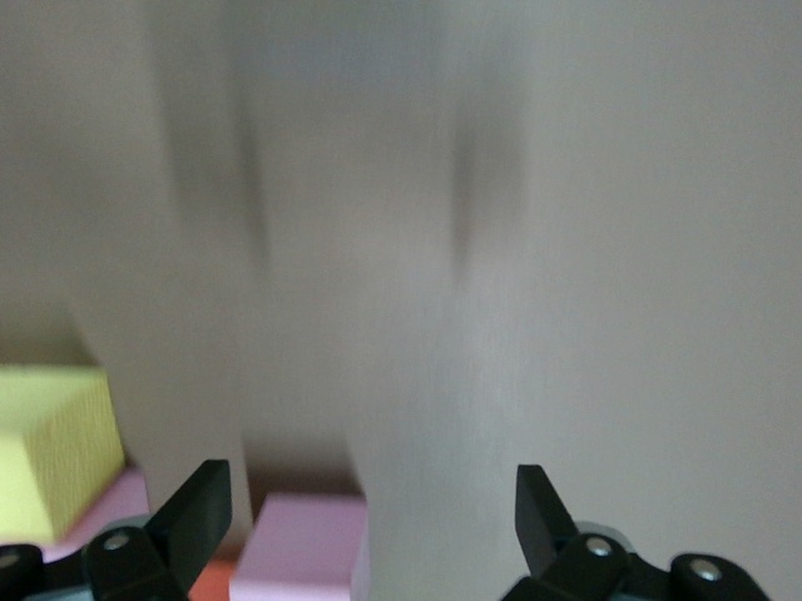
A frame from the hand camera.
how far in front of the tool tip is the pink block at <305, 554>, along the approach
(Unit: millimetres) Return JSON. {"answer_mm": 79}
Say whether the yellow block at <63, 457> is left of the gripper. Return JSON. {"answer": true}
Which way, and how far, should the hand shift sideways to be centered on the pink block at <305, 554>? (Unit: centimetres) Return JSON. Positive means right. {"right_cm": -4.1}
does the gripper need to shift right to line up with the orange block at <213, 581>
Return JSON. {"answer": false}
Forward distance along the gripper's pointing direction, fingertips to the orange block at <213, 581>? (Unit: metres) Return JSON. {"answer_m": 0.135}
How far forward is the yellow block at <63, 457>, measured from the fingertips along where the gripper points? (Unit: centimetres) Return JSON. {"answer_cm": 7.1}
